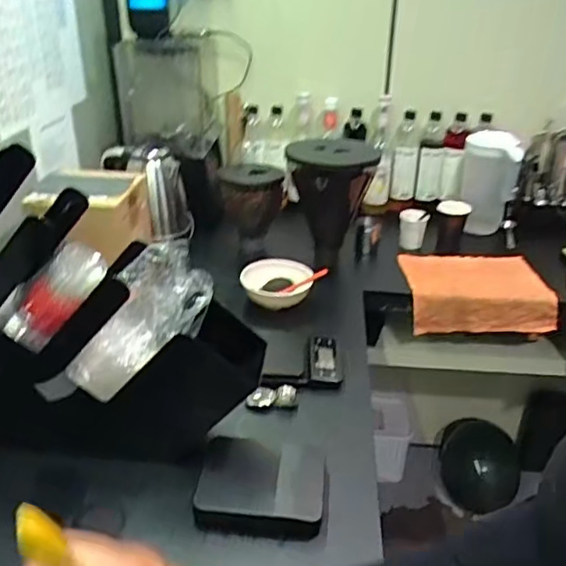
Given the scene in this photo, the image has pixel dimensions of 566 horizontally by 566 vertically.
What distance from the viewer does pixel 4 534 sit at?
0.705 m

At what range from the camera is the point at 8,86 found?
3.466 feet

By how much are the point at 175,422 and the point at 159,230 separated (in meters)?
0.534

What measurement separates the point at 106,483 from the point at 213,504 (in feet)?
0.504

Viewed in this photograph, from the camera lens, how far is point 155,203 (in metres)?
1.317

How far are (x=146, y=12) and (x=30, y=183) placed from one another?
1.339 ft

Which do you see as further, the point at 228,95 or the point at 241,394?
the point at 228,95

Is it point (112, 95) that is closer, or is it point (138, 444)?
point (138, 444)

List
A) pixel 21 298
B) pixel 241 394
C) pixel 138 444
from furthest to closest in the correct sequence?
pixel 138 444 > pixel 241 394 > pixel 21 298

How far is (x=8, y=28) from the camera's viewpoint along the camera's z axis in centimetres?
101.0

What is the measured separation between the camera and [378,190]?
1.649 m

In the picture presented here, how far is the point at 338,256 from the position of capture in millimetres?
1449

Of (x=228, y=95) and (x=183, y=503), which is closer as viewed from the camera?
(x=183, y=503)

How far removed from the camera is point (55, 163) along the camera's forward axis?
4.044 feet

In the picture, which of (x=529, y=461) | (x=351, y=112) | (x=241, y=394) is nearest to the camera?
(x=241, y=394)

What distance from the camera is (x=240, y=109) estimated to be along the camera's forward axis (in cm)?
144.6

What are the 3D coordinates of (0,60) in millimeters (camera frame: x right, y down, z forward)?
(-479, -377, 1015)

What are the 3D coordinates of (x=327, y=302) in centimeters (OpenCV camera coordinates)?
(10.7, 4.6, 145.3)

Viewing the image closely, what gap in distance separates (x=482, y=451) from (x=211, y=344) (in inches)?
58.64

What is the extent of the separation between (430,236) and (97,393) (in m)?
0.999

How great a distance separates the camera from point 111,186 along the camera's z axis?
3.634 feet

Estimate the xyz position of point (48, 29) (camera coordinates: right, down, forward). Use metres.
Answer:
(-0.444, -0.481, 1.136)

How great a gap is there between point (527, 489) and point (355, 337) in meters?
1.091
